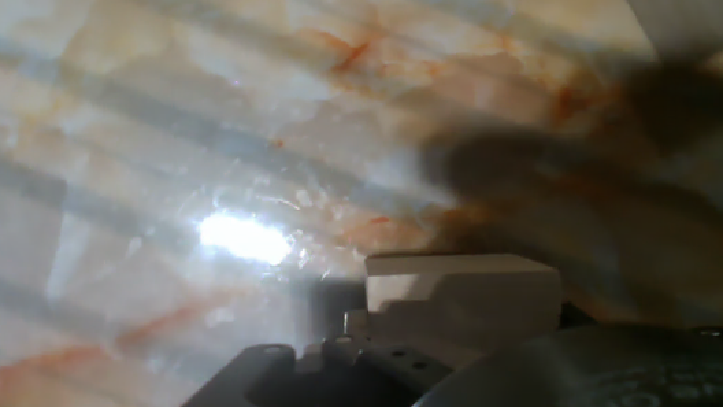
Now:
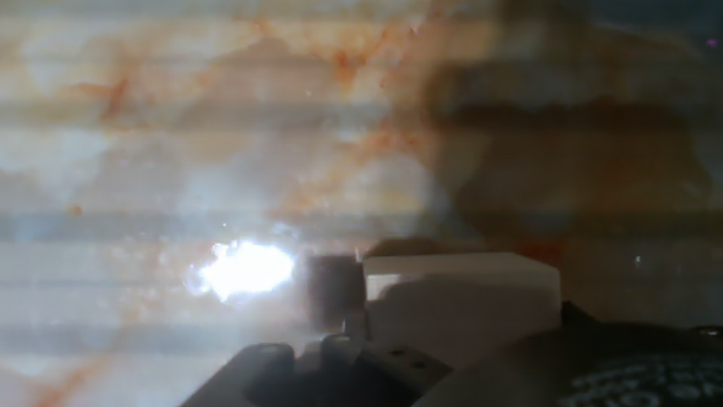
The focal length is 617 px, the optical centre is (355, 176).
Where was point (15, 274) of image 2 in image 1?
[204, 180]
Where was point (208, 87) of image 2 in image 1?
[436, 78]
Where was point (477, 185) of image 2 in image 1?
[644, 258]
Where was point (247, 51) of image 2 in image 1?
[482, 59]
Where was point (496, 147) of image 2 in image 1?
[674, 230]
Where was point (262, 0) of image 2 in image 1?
[513, 19]
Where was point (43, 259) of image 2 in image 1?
[233, 176]
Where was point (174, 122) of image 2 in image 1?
[394, 98]
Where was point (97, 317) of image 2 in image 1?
[262, 246]
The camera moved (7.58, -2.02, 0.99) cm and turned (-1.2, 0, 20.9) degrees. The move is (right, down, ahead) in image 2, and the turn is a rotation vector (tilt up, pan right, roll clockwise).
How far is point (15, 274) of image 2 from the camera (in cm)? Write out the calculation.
In image 1: (204, 180)
Lens distortion: small
Without the rotation = (204, 180) rotated by (1.2, 0, -20.9) degrees = (213, 221)
Shift in x = 213 - 15 = 198 px
Pixels from centre = 213 - 355 = -142 px
Depth = (focal length * move right - pixels from centre * move ahead) / shift = (617 * 7.58 - (-142) * 0.99) / 198 = (4676.86 - (-140.58)) / 198 = 4817.44 / 198 = 24.3 cm
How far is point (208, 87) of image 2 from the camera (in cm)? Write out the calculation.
In image 1: (436, 78)
Lens distortion: small
Without the rotation = (436, 78) rotated by (1.2, 0, -20.9) degrees = (394, 42)
Shift in x = 394 - 208 = 186 px
Pixels from centre = 394 - 355 = 39 px
Depth = (focal length * move right - pixels from centre * move ahead) / shift = (617 * 7.58 - 39 * 0.99) / 186 = (4676.86 - 38.61) / 186 = 4638.25 / 186 = 24.9 cm
